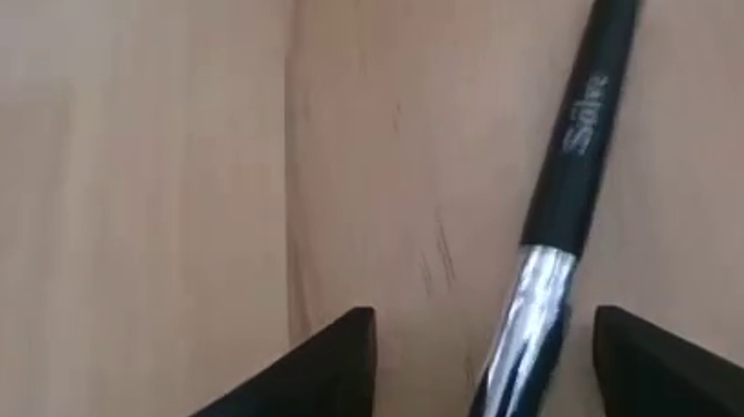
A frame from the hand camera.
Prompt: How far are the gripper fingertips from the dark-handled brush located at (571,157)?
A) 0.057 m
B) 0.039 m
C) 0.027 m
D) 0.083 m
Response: B

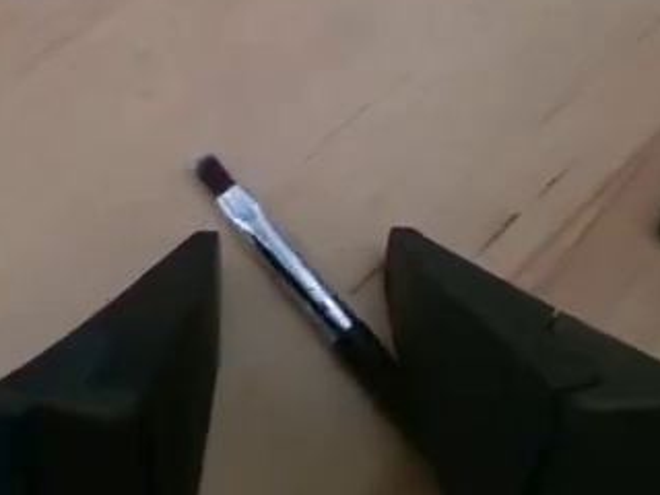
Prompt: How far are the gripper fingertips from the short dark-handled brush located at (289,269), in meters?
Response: 0.007 m

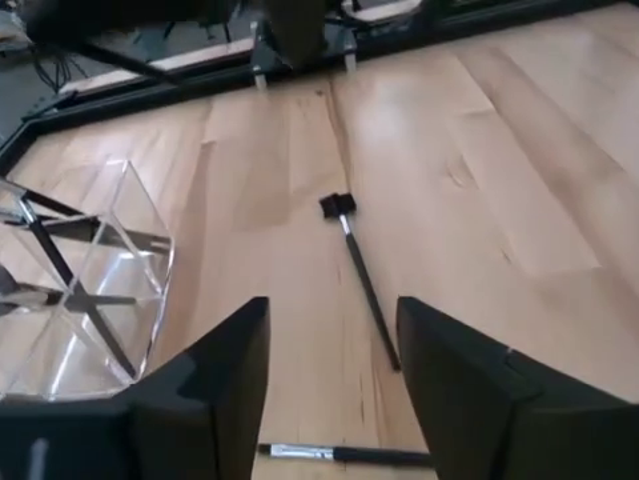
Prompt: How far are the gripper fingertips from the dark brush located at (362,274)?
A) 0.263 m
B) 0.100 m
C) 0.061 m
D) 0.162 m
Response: D

